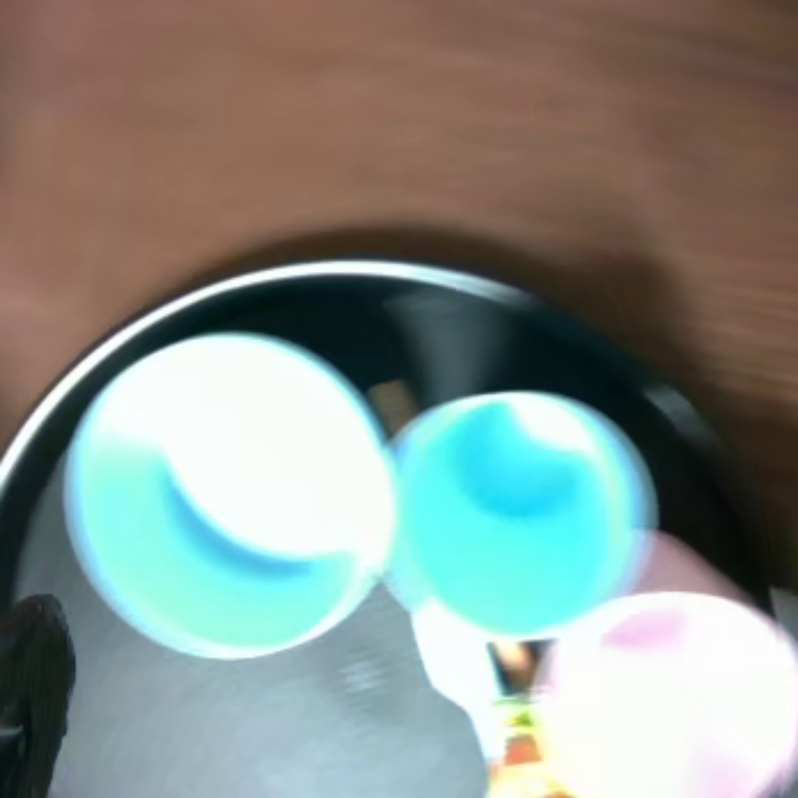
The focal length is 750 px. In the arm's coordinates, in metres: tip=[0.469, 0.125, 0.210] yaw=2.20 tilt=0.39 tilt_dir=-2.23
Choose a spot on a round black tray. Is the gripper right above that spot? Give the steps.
Round black tray: pixel (351, 730)
Spot straight below the gripper: (512, 438)
Error right in the picture ≈ -0.068 m
Error up in the picture ≈ -0.131 m
Picture right, in the arm's axes = (cos(yaw), sin(yaw)) = (cos(2.20), sin(2.20)) = (-0.589, 0.808)
Picture up, in the arm's axes = (-sin(yaw), cos(yaw)) = (-0.808, -0.589)
Move = error right × picture right + error up × picture up = -0.068 × (-0.589, 0.808) + (-0.131) × (-0.808, -0.589) = (0.146, 0.022) m
Target = tip + move = (0.469, 0.125) + (0.146, 0.022) = (0.615, 0.147) m
Distance to move = √(0.146² + 0.022²) = 0.148 m
Lined up (within 0.02 m)? 0.148 ≥ 0.02, so no
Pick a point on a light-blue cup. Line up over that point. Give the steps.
Light-blue cup: pixel (230, 484)
Spot straight below the gripper: (512, 438)
Error right in the picture ≈ -0.118 m
Error up in the picture ≈ -0.021 m
Picture right, in the arm's axes = (cos(yaw), sin(yaw)) = (cos(2.20), sin(2.20)) = (-0.589, 0.808)
Picture up, in the arm's axes = (-sin(yaw), cos(yaw)) = (-0.808, -0.589)
Move = error right × picture right + error up × picture up = -0.118 × (-0.589, 0.808) + (-0.021) × (-0.808, -0.589) = (0.086, -0.083) m
Target = tip + move = (0.469, 0.125) + (0.086, -0.083) = (0.555, 0.042) m
Distance to move = √(0.086² + (-0.083)²) = 0.120 m
Already lined up (within 0.02 m)? 0.120 ≥ 0.02, so no
